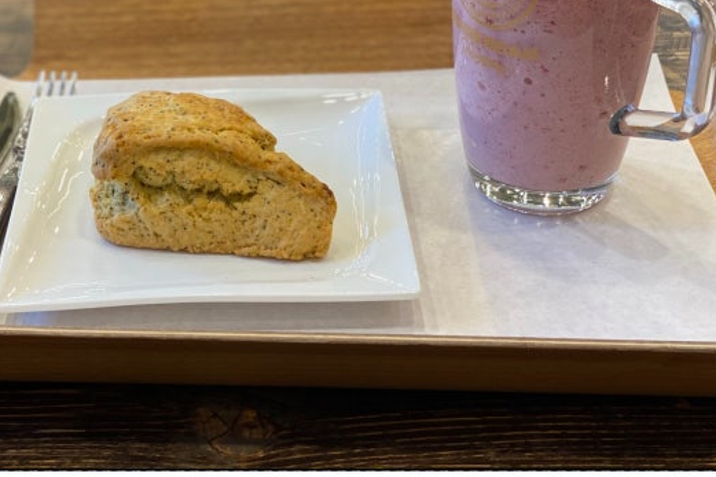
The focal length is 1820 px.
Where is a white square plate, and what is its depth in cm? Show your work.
Location: (139, 275)
Edge pixels: (7, 234), (399, 197)
Apparent size = √((399 - 7)² + (234 - 197)²) = 394 px
Actual size ≈ 14.9 cm
Distance = focal length × actual size / apparent size = 1820 × 14.9 / 394 = 68.8 cm
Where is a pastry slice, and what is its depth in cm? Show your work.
Location: (202, 182)
Edge pixels: (95, 146), (331, 223)
Apparent size = √((331 - 95)² + (223 - 146)²) = 248 px
Actual size ≈ 9.3 cm
Distance = focal length × actual size / apparent size = 1820 × 9.3 / 248 = 68.2 cm
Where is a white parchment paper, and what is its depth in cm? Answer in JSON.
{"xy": [454, 237], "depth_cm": 70.9}
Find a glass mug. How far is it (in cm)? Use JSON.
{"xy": [568, 36], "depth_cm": 67.9}
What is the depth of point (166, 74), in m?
0.840
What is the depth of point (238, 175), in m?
0.685
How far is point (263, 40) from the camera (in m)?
0.852
